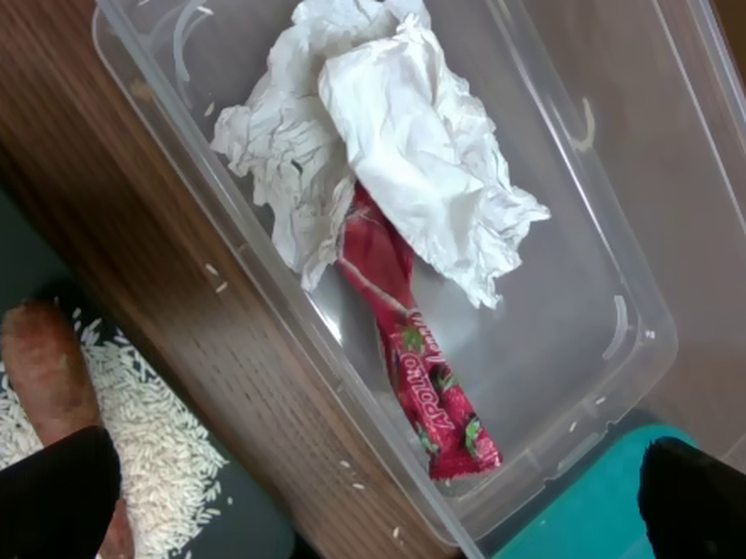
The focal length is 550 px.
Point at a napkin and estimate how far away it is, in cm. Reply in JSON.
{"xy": [380, 162], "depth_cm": 22.8}
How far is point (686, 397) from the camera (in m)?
0.345
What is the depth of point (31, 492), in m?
0.072
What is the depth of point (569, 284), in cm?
31.7
